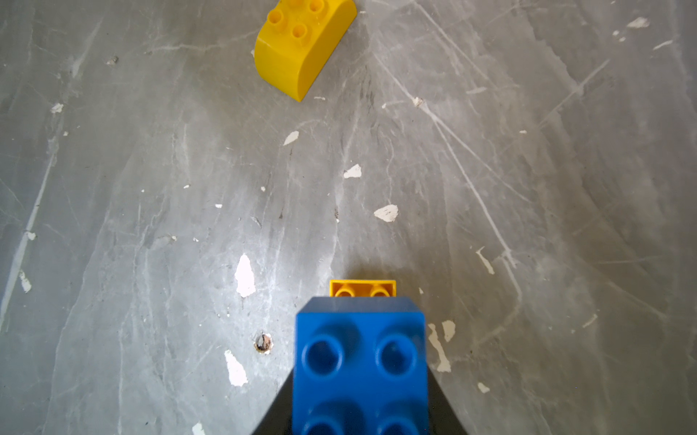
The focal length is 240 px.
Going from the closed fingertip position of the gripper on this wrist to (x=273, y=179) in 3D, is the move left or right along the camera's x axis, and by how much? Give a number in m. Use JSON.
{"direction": "left", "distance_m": 0.048}

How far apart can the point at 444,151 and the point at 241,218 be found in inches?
4.65

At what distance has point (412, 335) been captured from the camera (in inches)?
2.45

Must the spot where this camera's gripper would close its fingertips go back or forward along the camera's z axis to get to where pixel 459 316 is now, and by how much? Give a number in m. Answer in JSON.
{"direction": "forward", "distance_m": 0.028}

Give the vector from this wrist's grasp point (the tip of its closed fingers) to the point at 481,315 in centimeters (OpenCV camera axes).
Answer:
(6.2, -0.6, 2.7)

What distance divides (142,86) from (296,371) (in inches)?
7.56

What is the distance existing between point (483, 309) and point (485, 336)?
0.040ft

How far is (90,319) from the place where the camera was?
14.5 centimetres

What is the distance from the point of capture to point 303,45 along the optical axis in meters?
0.12

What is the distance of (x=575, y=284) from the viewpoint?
11.9cm

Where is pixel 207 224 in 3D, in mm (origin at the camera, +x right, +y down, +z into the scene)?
(-87, 3, 142)

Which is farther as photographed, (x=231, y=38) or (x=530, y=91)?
(x=231, y=38)

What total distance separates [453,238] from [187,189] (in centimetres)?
15.4

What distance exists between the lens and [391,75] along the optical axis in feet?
0.45

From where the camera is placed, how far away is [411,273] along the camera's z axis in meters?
0.13

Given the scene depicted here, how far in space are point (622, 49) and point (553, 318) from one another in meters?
0.13

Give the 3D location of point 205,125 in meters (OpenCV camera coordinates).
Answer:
(-0.092, -0.053, 0.148)

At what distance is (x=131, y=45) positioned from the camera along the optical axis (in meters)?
0.16

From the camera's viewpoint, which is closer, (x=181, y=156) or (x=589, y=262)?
(x=589, y=262)

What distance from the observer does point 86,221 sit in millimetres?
151

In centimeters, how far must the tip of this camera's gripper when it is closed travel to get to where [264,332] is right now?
6.4

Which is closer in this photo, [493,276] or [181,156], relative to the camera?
[493,276]

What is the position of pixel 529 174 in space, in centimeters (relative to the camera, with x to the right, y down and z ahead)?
(8.8, -2.1, 12.6)

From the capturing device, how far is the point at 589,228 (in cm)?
12.1

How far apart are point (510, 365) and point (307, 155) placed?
0.474ft
